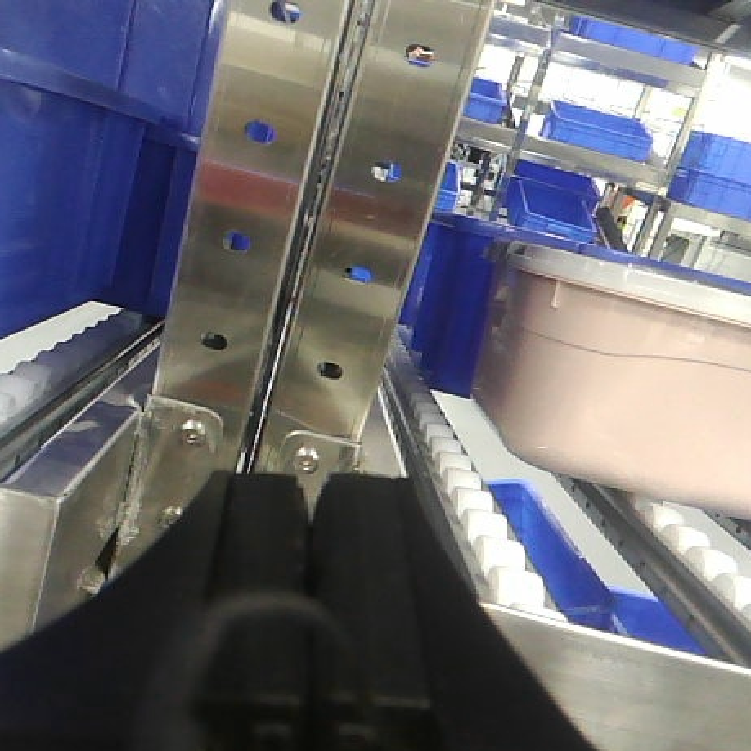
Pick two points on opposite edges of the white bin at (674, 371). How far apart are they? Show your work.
True size ≈ 14.9 cm
Edges: (646, 493), (695, 283)
Size in pixels = √((695 − 646)² + (493 − 283)²) = 216 px
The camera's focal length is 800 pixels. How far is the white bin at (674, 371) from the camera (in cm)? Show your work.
Depth = focal length × true size / size in pixels = 800 × 14.9 / 216 = 55.2 cm
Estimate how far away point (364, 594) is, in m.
0.08
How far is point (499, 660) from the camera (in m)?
0.07
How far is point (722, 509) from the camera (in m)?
0.56
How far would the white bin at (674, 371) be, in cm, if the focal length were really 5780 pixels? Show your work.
Depth = focal length × true size / size in pixels = 5780 × 14.9 / 216 = 398.7 cm
